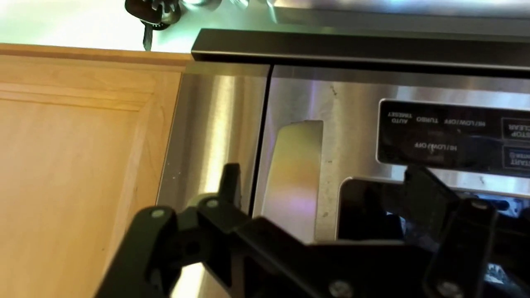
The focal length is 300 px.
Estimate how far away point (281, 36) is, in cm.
26.1
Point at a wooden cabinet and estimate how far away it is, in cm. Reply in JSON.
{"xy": [74, 165], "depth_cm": 34.4}
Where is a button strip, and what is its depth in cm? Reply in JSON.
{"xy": [447, 134], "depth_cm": 21.1}
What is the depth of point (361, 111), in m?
0.223
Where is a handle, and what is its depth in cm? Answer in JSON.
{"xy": [295, 177], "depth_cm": 20.2}
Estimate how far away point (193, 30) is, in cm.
71.2
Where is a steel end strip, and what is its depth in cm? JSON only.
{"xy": [207, 136], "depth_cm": 24.0}
